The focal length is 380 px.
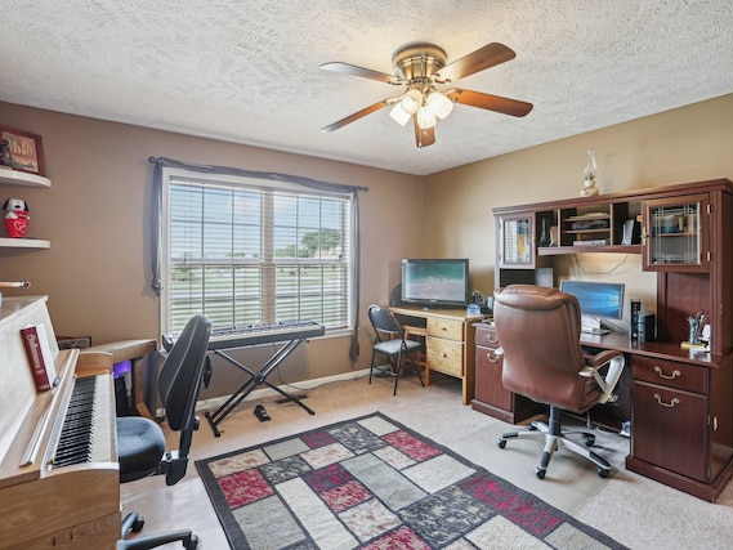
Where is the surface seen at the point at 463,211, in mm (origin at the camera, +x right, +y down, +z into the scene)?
(1108, -722, 4319)

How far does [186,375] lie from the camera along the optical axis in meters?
1.68

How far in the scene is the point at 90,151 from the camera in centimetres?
290

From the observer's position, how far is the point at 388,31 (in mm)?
1827

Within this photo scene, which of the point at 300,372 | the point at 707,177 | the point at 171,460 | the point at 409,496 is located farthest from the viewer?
the point at 300,372

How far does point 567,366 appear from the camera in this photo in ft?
7.30

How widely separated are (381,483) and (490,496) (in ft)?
2.02

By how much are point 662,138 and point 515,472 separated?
2.59 metres

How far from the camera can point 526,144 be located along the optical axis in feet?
11.7

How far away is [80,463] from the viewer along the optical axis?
112cm

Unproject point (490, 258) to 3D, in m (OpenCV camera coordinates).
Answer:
(1.32, -0.18, 4.00)

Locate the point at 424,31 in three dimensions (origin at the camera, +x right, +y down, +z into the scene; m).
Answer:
(0.28, -1.18, 1.82)

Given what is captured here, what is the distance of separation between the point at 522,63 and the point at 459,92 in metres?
0.54

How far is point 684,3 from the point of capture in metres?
1.61

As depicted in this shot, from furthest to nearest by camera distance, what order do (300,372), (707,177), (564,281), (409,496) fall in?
(300,372) → (564,281) → (707,177) → (409,496)

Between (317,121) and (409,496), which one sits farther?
(317,121)

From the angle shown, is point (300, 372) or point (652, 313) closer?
point (652, 313)

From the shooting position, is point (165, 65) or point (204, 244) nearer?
point (165, 65)

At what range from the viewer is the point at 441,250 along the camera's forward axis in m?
4.61

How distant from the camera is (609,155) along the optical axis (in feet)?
10.0

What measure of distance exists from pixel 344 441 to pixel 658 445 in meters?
2.00

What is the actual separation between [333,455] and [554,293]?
1.78 m

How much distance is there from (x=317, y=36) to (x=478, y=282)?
2.99m
